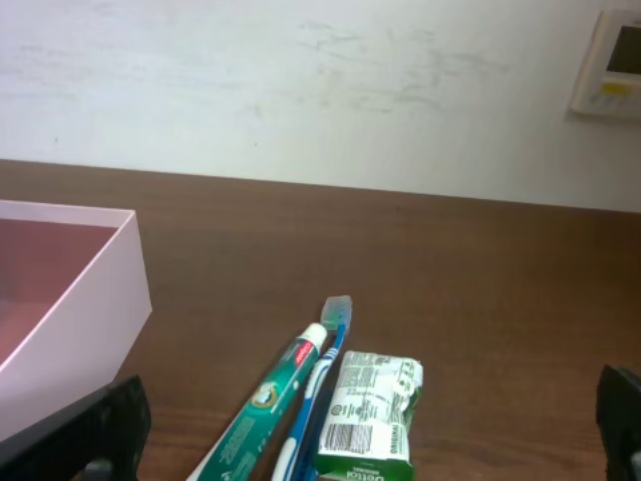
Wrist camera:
Prompt: How much should the hand move up or down, in its own frame, to line up with the green packet? (in inches)
Response: 5.1 down

Prompt: Should the end effector go left or right so it's aligned with the toothbrush at <337, 311>?
Response: left

Prompt: Compute the depth of the toothbrush at <337, 311> in camera coordinates. (in inches) Digits only.
Response: 14.2

Prompt: Work out how far the green packet is from the camera's viewpoint. (in inches) Digits only.
Response: 9.3

